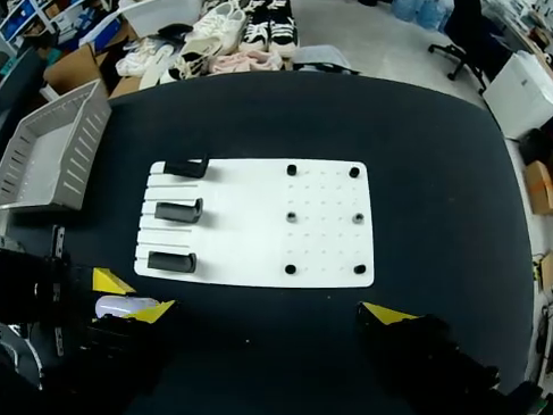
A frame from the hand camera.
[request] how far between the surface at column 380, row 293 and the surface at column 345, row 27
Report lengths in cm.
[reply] Roughly 225.0cm
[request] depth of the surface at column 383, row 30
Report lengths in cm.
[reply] Roughly 164.6cm
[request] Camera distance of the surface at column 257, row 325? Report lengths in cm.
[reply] Roughly 25.2cm
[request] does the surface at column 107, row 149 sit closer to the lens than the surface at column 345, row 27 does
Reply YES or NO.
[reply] YES
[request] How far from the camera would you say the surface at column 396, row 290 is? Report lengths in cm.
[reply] Roughly 25.8cm
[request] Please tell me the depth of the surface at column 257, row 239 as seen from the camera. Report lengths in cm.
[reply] Roughly 27.6cm
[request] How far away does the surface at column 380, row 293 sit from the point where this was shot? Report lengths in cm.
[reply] Roughly 25.8cm
